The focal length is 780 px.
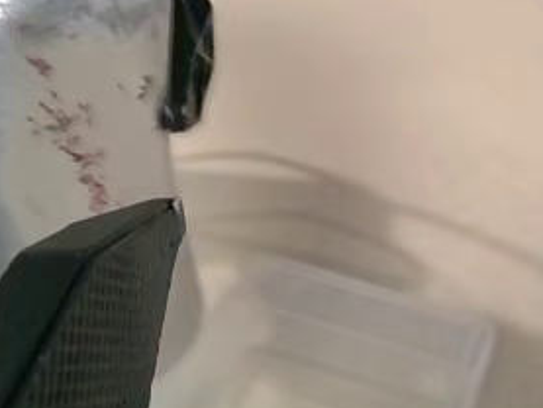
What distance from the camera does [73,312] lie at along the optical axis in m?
0.07

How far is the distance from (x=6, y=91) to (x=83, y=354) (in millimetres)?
90

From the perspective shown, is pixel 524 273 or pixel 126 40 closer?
pixel 126 40

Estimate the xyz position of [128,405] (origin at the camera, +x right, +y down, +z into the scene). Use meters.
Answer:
(-0.014, 0.021, 0.085)

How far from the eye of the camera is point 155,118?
0.18 meters

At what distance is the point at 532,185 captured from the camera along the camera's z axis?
0.38m

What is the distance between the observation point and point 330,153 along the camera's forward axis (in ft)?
1.34

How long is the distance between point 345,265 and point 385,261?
1.8cm

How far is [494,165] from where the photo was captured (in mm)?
395

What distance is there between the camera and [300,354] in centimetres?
31.3

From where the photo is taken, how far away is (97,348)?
77 mm

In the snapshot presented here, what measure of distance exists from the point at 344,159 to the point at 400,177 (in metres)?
0.03

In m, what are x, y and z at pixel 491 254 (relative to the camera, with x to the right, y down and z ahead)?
(0.100, 0.023, 0.347)

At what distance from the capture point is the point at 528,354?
303mm

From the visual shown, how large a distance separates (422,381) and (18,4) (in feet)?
0.70

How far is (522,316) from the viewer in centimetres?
31.8

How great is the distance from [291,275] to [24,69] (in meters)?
0.21

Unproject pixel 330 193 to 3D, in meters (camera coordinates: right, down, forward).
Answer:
(0.030, -0.006, 0.385)

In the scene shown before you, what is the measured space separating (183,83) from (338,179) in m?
0.21
